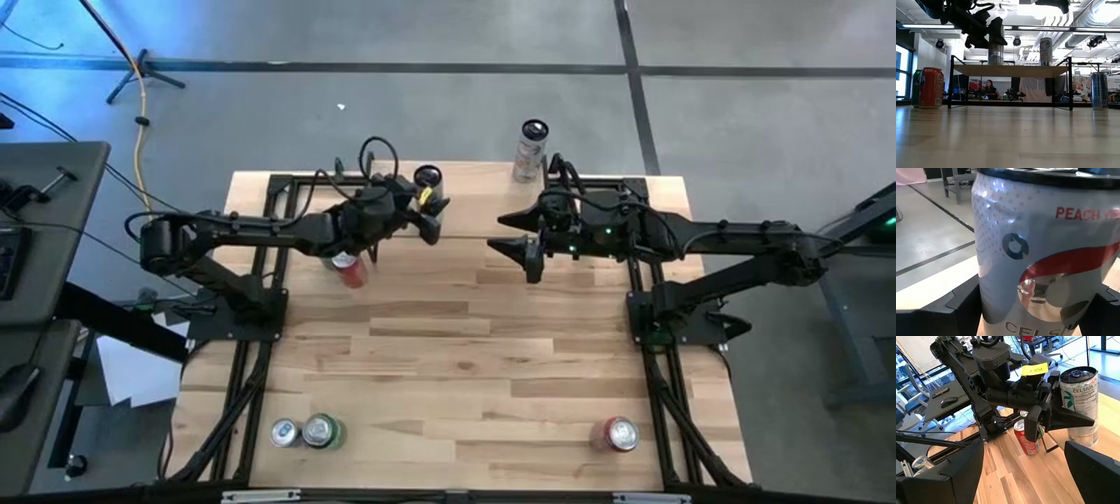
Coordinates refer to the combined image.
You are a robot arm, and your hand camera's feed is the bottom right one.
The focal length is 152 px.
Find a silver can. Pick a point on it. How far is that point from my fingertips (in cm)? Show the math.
Where the fingertips would meet: at (1028, 445), depth ≈ 10.9 cm
Silver can: at (1079, 402), depth ≈ 24.1 cm
Ahead = object depth - fingertip depth = 24.1 - 10.9 = 13.2 cm
Right of the fingertips ≈ 9.4 cm
Down from the fingertips ≈ -4.7 cm
Total distance = √(ahead² + right² + down²) = √(13.2² + 9.4² + (-4.7)²) = 16.9 cm
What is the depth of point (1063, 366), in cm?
290.8
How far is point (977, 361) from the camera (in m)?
0.251
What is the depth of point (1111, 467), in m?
0.066
